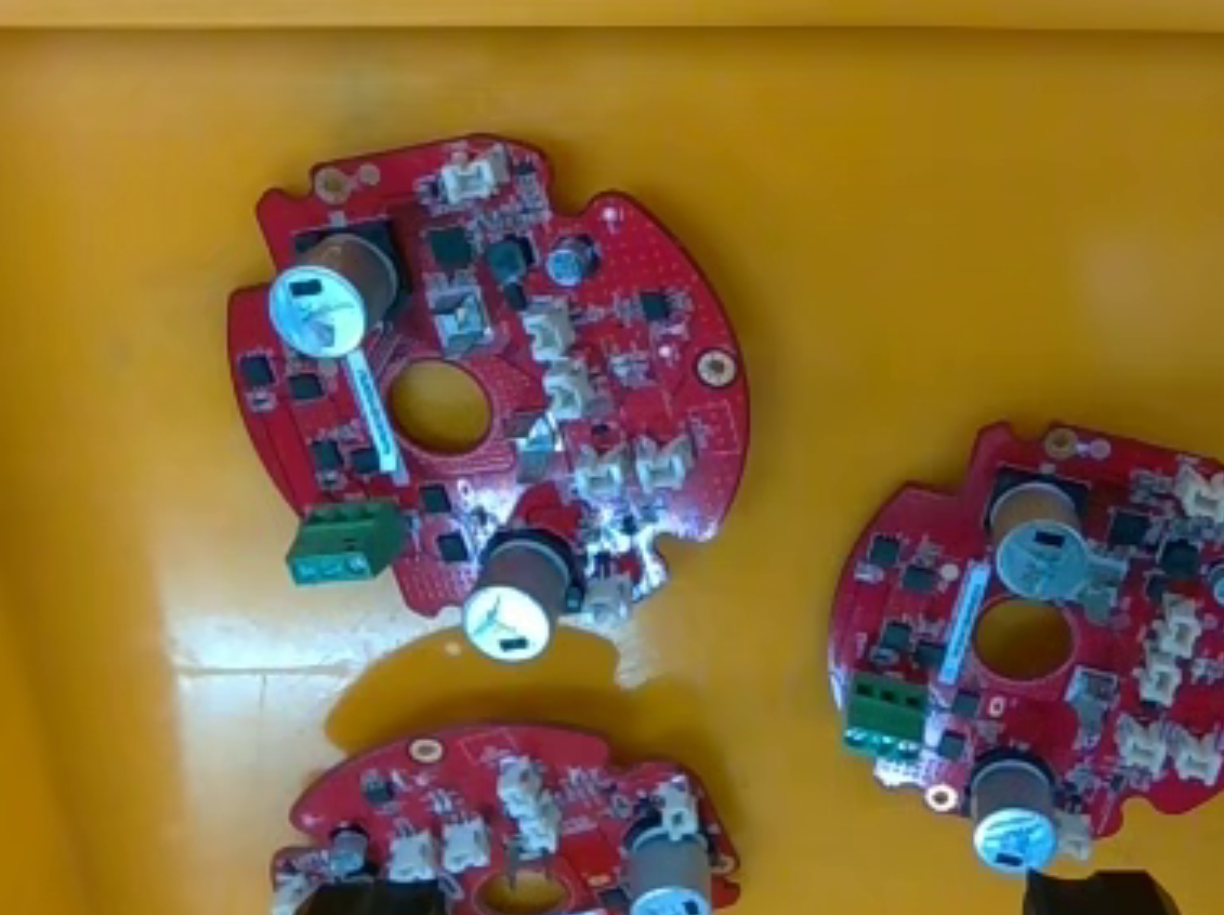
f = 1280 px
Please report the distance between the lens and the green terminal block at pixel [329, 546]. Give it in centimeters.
Looking through the camera, the green terminal block at pixel [329, 546] is about 22.3 cm away.
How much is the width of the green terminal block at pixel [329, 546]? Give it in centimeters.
The green terminal block at pixel [329, 546] has a width of 2.0 cm.
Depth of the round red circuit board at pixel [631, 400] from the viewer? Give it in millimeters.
The round red circuit board at pixel [631, 400] lies at roughly 218 mm from the camera.
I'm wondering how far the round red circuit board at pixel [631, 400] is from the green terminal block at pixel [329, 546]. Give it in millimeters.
distance from the green terminal block at pixel [329, 546] to the round red circuit board at pixel [631, 400] is roughly 60 mm
